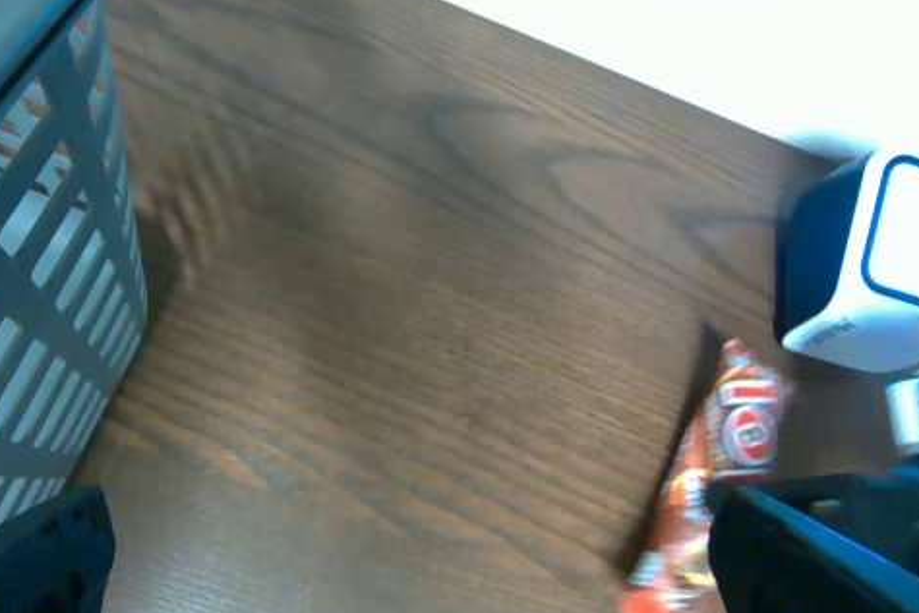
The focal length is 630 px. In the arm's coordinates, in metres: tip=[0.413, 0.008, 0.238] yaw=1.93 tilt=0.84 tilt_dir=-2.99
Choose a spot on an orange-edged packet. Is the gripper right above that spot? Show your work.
Orange-edged packet: at (726, 451)
Where the gripper would land: (296, 530)
Error right in the picture ≈ 0.237 m
Error up in the picture ≈ 0.045 m
Picture right, in the arm's axes = (cos(yaw), sin(yaw)) = (cos(1.93), sin(1.93)) = (-0.352, 0.936)
Picture up, in the arm's axes = (-sin(yaw), cos(yaw)) = (-0.936, -0.352)
Move = error right × picture right + error up × picture up = 0.237 × (-0.352, 0.936) + 0.045 × (-0.936, -0.352) = (-0.126, 0.206) m
New position = tip + move = (0.413, 0.008) + (-0.126, 0.206) = (0.287, 0.214) m
Length of the move = √((-0.126)² + 0.206²) = 0.241 m
Lined up (within 0.02 m)? 0.241 ≥ 0.02, so no
